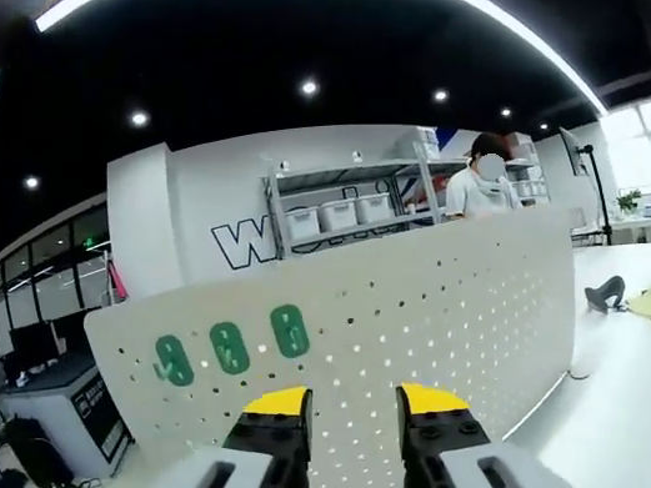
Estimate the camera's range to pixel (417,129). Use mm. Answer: approximately 2613 mm
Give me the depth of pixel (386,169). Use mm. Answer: approximately 2613 mm
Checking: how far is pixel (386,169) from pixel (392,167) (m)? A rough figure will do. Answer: approximately 0.07 m
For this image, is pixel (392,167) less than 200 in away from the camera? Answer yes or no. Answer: yes
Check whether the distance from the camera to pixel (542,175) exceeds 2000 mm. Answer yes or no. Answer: yes
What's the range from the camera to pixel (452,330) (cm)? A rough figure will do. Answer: approximately 25 cm
